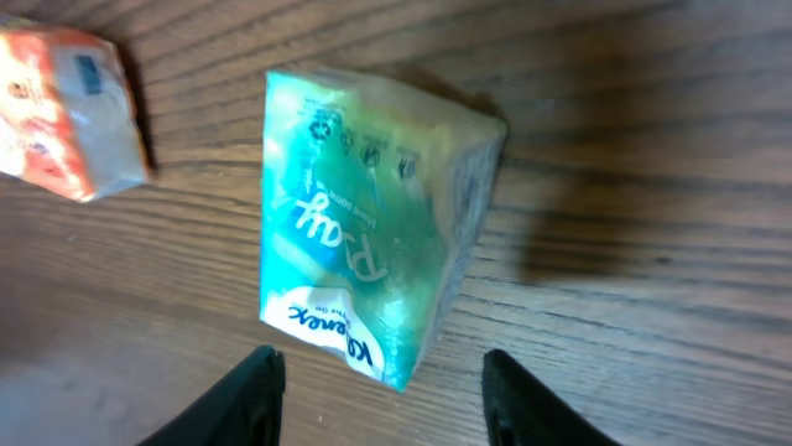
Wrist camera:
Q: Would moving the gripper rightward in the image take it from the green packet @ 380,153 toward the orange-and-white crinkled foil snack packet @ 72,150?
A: no
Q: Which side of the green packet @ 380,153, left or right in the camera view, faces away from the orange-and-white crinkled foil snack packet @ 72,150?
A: right
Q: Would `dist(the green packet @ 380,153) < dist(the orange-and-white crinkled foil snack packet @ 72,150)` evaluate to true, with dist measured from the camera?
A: yes
